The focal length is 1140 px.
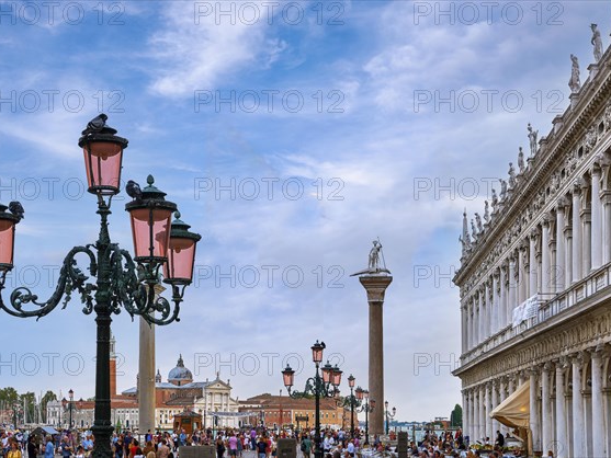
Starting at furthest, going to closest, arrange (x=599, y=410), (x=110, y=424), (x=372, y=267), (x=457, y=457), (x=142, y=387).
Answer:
(x=372, y=267) → (x=142, y=387) → (x=457, y=457) → (x=599, y=410) → (x=110, y=424)

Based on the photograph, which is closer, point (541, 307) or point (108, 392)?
point (108, 392)

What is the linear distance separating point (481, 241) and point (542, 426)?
2090 centimetres

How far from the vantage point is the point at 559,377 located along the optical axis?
36.2 metres

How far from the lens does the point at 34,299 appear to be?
39.3ft

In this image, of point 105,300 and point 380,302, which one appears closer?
point 105,300

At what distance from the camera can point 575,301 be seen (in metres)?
33.6

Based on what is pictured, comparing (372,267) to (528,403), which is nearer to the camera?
(528,403)

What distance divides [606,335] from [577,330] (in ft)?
11.2

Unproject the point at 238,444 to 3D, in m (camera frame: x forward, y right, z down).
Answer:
(55.02, -3.22, 10.37)

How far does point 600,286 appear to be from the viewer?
99.6 ft

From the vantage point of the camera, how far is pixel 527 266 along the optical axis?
149ft

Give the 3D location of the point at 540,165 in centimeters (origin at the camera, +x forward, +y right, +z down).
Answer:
(4031, 826, -222)

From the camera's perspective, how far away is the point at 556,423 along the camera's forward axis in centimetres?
3703

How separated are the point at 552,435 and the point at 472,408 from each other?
92.0ft

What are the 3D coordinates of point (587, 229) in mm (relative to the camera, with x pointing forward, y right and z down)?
(34404, 8468, 16)

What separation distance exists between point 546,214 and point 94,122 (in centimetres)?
3062

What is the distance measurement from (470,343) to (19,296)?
57.2 meters

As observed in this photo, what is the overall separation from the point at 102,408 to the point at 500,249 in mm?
43295

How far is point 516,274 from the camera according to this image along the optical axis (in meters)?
48.2

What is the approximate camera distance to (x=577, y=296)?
1315 inches

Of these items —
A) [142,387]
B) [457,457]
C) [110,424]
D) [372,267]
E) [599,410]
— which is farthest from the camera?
[372,267]

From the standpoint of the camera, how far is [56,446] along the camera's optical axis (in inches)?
2502
